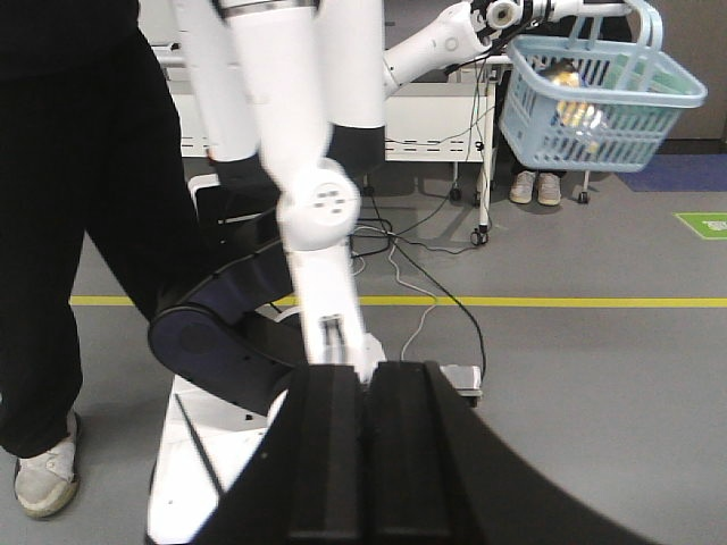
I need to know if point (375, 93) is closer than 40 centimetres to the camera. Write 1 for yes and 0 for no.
0
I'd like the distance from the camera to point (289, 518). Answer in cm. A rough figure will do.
7 centimetres
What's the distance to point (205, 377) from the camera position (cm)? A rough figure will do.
91 centimetres
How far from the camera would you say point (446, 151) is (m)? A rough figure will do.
2.20 metres
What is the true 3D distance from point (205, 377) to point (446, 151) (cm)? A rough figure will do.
153 centimetres
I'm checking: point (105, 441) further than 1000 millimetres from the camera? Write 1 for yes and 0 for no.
1
